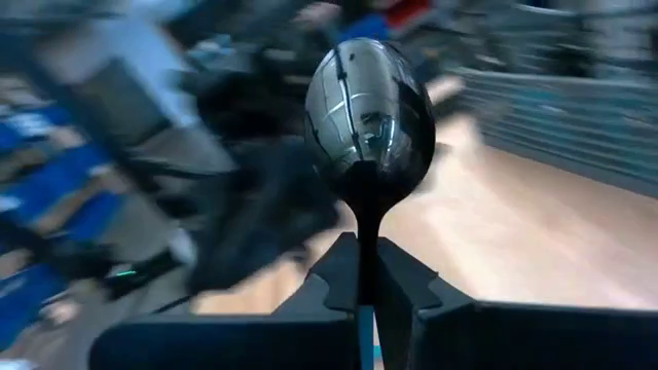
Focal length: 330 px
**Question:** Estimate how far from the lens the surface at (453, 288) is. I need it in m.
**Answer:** 0.069 metres

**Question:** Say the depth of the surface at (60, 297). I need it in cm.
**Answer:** 282.1 centimetres

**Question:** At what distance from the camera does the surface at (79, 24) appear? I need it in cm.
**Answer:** 355.6 centimetres

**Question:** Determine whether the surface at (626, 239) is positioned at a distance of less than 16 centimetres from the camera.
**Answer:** No

